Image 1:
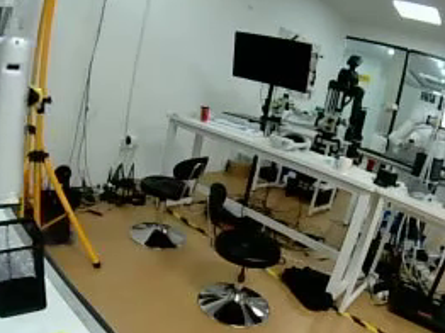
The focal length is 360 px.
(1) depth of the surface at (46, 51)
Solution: The depth of the surface at (46, 51) is 5.4ft.
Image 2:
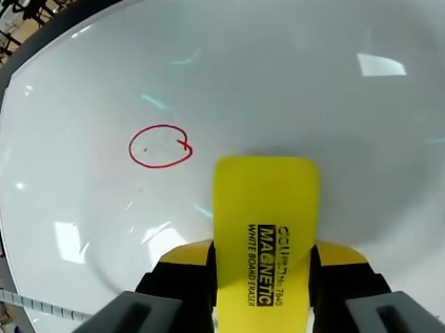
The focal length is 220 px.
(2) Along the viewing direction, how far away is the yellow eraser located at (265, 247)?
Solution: Along the camera's viewing axis, the yellow eraser located at (265, 247) is 0.3ft out.
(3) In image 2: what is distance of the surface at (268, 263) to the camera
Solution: The z-distance from the camera to the surface at (268, 263) is 0.3ft.
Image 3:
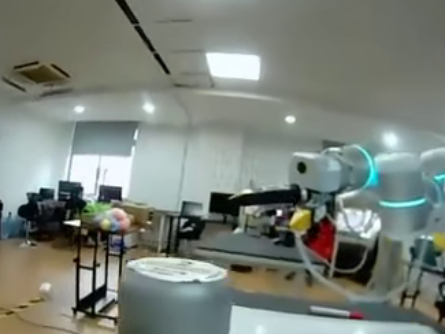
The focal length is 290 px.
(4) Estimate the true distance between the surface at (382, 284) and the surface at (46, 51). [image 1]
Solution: Measured point to point, the surface at (382, 284) and the surface at (46, 51) are 8.1ft apart.
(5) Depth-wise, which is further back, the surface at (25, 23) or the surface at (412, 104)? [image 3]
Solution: Measured from the camera, the farther of the surface at (25, 23) and the surface at (412, 104) is the surface at (412, 104).
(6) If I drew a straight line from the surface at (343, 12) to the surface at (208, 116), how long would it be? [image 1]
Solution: A string stretched from the surface at (343, 12) to the surface at (208, 116) would measure 12.5ft.
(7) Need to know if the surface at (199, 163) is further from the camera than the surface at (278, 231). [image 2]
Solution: yep
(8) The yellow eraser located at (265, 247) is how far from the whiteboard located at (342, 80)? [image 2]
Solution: The actual distance between the whiteboard located at (342, 80) and the yellow eraser located at (265, 247) is close to 0.4ft.
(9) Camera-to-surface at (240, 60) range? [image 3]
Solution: The depth at the surface at (240, 60) is 10.3ft.
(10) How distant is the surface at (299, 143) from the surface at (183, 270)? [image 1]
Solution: Straight-line distance, the surface at (183, 270) to the surface at (299, 143): 3.4ft.
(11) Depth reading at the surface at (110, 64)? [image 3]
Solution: The depth of the surface at (110, 64) is 11.1ft.
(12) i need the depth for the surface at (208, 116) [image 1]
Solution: The surface at (208, 116) is at a depth of 8.3ft.
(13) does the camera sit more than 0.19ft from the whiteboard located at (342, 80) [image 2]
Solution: yep
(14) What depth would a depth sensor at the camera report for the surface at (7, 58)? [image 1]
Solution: The distance between the camera and the surface at (7, 58) comes out to 1.0ft.
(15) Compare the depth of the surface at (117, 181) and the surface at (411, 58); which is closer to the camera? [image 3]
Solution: Depth-wise, of the surface at (117, 181) and the surface at (411, 58), the nearer is the surface at (411, 58).
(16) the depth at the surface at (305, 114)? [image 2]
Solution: Looking through the camera, the surface at (305, 114) is about 0.4ft away.
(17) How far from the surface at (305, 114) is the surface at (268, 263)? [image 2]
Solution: The distance separating the surface at (268, 263) and the surface at (305, 114) is roughly 0.3ft.
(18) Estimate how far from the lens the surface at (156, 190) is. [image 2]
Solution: The z-distance from the camera to the surface at (156, 190) is 0.5ft.
